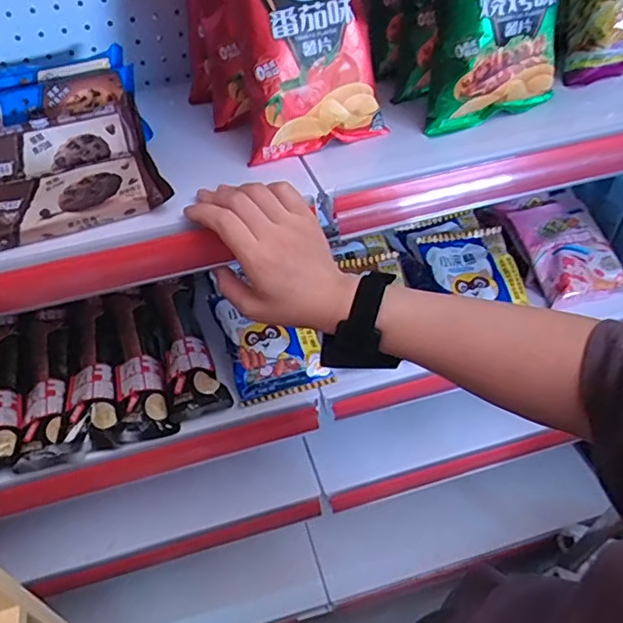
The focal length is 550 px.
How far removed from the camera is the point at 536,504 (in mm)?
1303

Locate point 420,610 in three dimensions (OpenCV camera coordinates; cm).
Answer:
(23.8, 66.4, 129.4)

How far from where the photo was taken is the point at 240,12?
45.7cm

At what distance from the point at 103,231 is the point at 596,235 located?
723mm

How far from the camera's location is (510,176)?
0.517m

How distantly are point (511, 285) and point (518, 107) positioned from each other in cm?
31.0

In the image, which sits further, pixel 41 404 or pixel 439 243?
pixel 439 243

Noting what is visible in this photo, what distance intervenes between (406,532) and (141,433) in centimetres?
82.2

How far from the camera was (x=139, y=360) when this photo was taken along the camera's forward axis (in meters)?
0.715

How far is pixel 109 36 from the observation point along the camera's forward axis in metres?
0.579

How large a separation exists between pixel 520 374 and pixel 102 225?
0.350 metres

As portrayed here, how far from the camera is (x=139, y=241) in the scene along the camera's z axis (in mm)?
451

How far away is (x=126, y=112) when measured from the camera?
47.8 centimetres

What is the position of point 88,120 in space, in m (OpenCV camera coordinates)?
(-0.198, -0.169, 0.462)

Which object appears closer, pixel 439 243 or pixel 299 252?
pixel 299 252

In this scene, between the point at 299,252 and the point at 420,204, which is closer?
the point at 299,252

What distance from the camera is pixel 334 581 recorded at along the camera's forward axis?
3.990 feet

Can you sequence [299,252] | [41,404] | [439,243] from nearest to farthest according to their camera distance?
[299,252] < [41,404] < [439,243]

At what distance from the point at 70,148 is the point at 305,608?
3.538 ft

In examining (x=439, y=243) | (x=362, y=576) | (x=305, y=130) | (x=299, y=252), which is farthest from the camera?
(x=362, y=576)

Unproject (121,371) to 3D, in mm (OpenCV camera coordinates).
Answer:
(-249, 78, 704)

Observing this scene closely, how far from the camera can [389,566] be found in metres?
1.249

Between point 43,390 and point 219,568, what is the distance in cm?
68.5
